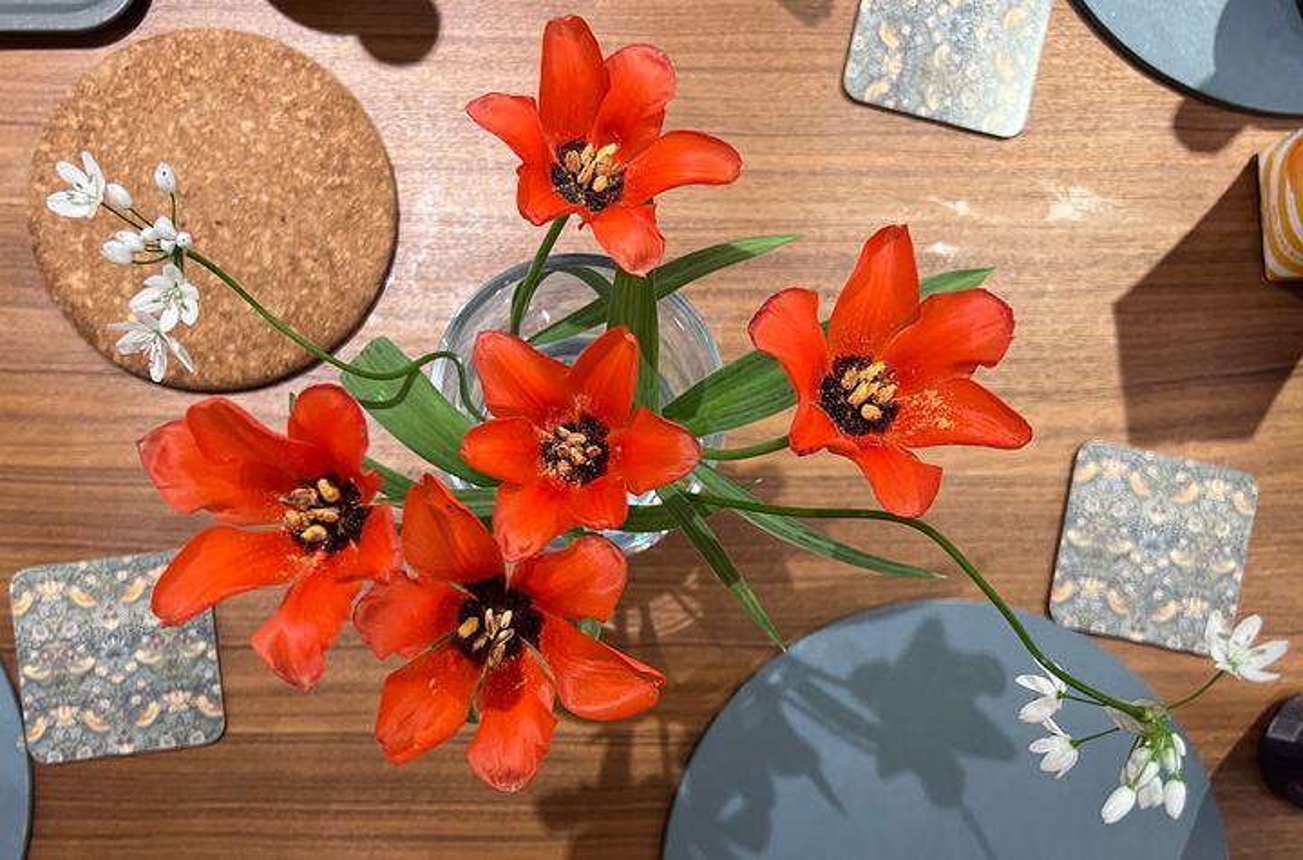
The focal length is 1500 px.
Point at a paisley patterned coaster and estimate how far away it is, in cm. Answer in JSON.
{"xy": [111, 663], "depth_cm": 83.2}
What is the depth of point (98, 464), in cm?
84.2
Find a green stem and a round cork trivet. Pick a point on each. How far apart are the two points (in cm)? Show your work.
Green stem: pixel (952, 554), depth ≈ 58.9 cm
Round cork trivet: pixel (232, 200), depth ≈ 83.5 cm
Difference in the image plane ≈ 39.5 cm
Depth difference = 83.5 − 58.9 = 24.6 cm
Straight-line distance = √(difference in the image plane² + depth difference²) = √(39.5² + 24.6²) = 46.5 cm
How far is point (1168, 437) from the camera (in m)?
0.88
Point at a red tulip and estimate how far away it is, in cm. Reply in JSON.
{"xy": [285, 502], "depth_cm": 56.6}
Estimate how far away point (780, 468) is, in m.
0.85
